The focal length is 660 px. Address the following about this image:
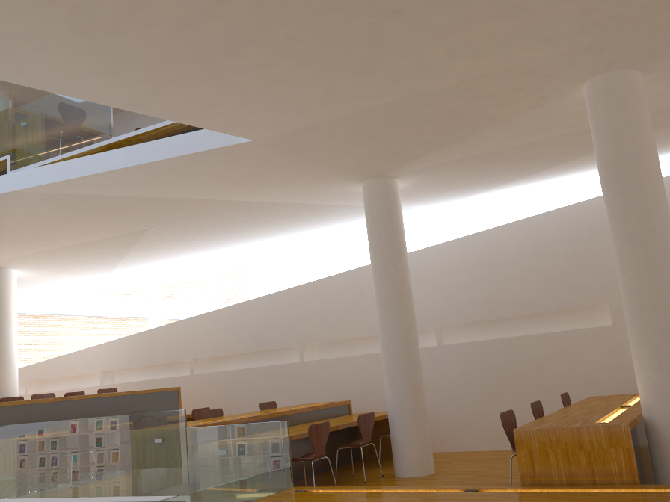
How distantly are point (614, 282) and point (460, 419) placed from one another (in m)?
2.58

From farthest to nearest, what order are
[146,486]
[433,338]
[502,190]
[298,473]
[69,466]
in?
[433,338] → [502,190] → [298,473] → [69,466] → [146,486]

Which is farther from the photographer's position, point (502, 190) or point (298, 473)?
point (502, 190)

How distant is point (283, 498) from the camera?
501 cm

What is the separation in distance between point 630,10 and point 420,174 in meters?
3.51

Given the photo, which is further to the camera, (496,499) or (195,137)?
(195,137)

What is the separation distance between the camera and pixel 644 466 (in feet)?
15.5

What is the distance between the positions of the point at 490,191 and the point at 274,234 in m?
3.21

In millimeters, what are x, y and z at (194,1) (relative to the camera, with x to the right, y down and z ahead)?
(-756, -1336, 3550)

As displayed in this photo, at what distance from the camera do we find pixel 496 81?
515 centimetres

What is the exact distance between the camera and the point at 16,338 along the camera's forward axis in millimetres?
10946

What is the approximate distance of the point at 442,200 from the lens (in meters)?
8.74

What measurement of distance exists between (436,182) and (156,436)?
421 cm

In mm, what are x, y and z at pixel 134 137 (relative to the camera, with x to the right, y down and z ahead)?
(-2091, -1184, 6894)

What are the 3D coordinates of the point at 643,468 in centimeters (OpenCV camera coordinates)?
(216, 153, 468)

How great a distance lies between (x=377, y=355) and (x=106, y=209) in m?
4.15

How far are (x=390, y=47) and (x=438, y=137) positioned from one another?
201 centimetres

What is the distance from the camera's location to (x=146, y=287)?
39.1 feet

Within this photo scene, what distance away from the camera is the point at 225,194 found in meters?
7.96

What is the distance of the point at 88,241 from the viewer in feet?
31.7

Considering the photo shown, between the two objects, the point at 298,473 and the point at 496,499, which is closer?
the point at 496,499

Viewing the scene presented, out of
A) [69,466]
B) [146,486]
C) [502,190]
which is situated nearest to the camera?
[146,486]

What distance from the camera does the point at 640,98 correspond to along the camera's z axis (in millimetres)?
5052
